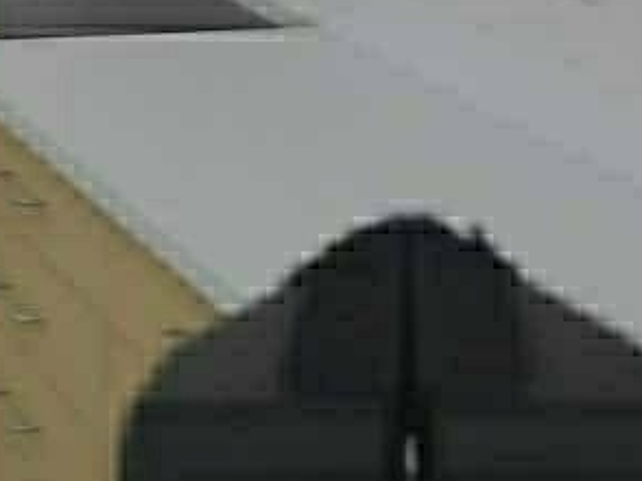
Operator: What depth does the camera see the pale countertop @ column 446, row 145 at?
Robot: Looks like 162 centimeters.
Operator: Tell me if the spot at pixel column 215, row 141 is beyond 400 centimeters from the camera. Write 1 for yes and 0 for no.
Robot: 0
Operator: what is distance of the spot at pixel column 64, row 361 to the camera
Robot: Maybe 162 centimeters.
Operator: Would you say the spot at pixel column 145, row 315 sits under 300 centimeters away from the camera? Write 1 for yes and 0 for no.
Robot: 1
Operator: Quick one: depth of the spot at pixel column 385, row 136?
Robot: Approximately 162 centimeters.
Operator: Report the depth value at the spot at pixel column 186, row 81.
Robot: It's about 174 centimeters away.
